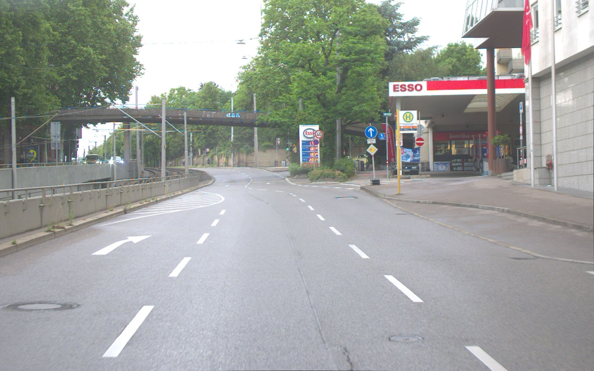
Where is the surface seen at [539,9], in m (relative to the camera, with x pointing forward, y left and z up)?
(40.55, -9.36, 6.56)

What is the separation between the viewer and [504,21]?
46.4 meters

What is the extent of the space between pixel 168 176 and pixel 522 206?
2197 cm

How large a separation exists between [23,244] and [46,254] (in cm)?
73

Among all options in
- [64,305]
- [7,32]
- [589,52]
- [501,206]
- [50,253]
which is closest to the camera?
[64,305]

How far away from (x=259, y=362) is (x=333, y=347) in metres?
0.92

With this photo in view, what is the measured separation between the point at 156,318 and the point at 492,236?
14.2 metres

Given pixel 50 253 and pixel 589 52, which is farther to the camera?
pixel 589 52

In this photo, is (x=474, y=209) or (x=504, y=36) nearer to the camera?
(x=474, y=209)

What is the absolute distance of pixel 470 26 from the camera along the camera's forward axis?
5039 centimetres

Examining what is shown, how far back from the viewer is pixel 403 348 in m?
9.04

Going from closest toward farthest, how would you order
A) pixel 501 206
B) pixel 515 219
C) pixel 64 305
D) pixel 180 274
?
pixel 64 305 → pixel 180 274 → pixel 515 219 → pixel 501 206

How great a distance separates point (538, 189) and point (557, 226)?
13.0 meters

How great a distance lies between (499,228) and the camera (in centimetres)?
2548

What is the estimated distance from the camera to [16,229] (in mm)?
20077

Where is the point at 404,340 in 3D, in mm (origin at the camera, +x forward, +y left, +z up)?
(9597, -990, -1431)

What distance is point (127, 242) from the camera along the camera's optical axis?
20.6m

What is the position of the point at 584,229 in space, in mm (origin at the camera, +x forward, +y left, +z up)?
(24137, -6600, -1091)

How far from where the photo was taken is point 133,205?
3317 cm

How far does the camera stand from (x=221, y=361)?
828cm

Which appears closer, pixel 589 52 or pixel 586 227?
pixel 586 227

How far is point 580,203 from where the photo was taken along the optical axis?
31579 millimetres

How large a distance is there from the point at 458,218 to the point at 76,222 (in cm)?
1101
